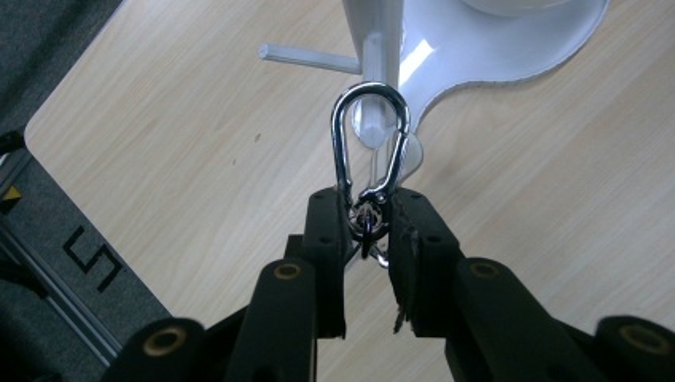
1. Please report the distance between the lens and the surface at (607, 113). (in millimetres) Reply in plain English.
The depth of the surface at (607, 113) is 285 millimeters.
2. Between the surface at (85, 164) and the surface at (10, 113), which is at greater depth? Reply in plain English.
Given the surface at (85, 164) and the surface at (10, 113), the farther one from the lens is the surface at (10, 113).
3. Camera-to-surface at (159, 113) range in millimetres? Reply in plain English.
The distance from the camera to the surface at (159, 113) comes out to 349 millimeters.
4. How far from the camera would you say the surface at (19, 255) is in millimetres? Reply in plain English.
From the look of it, the surface at (19, 255) is 1116 millimeters from the camera.
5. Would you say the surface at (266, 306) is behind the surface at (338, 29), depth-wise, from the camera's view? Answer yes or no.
no
